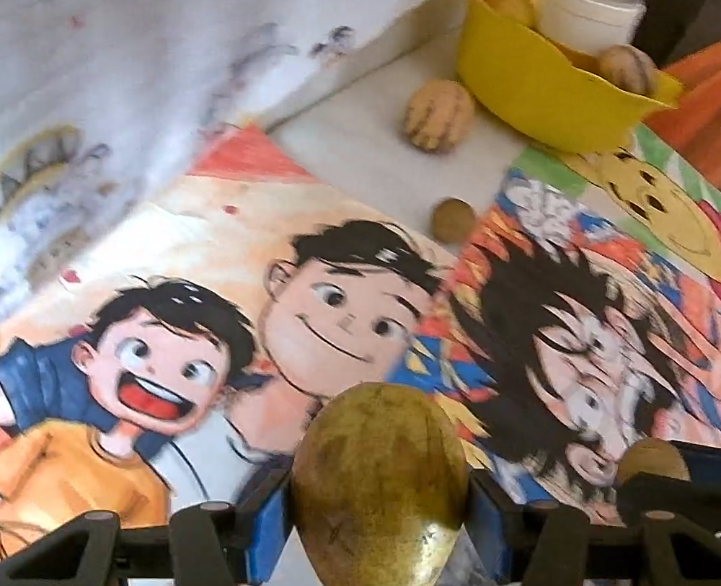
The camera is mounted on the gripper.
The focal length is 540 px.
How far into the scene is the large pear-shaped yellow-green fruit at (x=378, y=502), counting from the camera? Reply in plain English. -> The depth at the large pear-shaped yellow-green fruit at (x=378, y=502) is 12.3 centimeters.
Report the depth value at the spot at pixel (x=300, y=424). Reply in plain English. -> Measured from the camera, the spot at pixel (x=300, y=424) is 21.8 centimeters away.
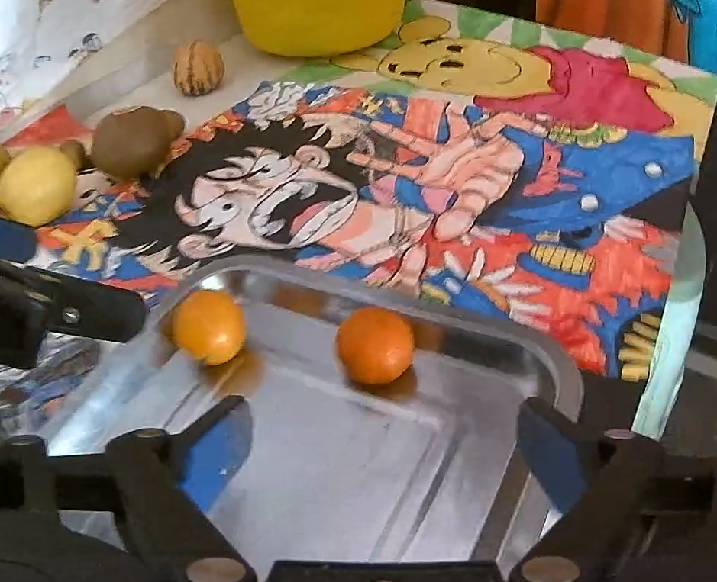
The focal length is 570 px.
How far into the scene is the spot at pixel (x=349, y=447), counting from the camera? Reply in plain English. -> The depth at the spot at pixel (x=349, y=447) is 22.5 centimeters.
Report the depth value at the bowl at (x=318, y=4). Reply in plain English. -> Measured from the camera, the bowl at (x=318, y=4) is 46.1 centimeters away.
